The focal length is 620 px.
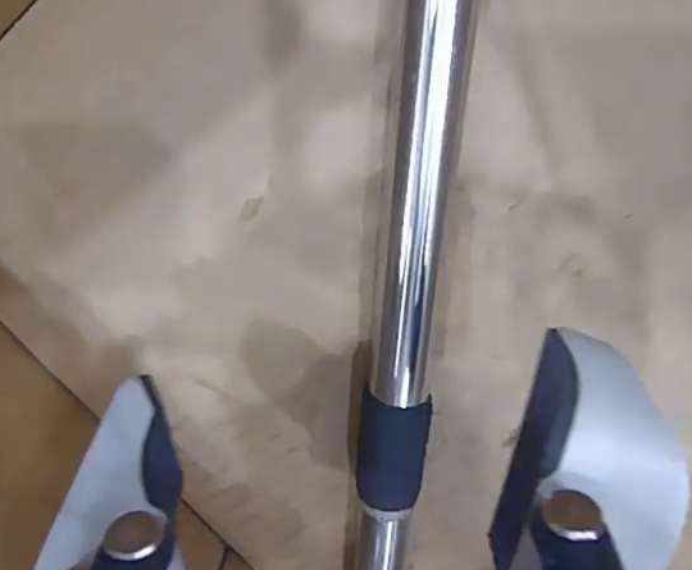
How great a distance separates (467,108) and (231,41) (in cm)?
5.5

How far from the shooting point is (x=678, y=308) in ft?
0.521

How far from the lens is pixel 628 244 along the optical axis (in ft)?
0.506

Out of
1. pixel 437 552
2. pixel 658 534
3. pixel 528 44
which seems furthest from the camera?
pixel 437 552

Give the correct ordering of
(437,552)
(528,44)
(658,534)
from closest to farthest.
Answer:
(658,534), (528,44), (437,552)

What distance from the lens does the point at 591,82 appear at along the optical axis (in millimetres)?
142

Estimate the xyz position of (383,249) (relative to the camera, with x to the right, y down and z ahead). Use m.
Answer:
(0.008, -0.007, 0.151)

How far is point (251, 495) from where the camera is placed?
19.2 centimetres

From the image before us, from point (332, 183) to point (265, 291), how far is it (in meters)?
0.034

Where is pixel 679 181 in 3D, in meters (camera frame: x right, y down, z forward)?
(0.079, -0.024, 0.148)

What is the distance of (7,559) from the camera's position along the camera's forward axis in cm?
13.7

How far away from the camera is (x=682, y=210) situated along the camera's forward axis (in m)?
0.150

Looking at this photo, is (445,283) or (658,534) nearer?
(658,534)

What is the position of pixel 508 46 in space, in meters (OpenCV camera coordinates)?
(0.035, -0.051, 0.141)

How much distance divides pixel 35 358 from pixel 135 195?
5.8cm

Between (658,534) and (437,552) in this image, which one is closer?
(658,534)

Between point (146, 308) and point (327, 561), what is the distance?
0.334 feet

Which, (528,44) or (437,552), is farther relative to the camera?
(437,552)

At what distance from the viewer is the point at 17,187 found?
0.533ft

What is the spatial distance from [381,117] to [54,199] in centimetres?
8.5

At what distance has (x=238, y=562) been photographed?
20.1cm

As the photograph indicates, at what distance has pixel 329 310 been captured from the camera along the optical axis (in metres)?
0.168

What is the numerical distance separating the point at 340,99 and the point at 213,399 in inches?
3.58
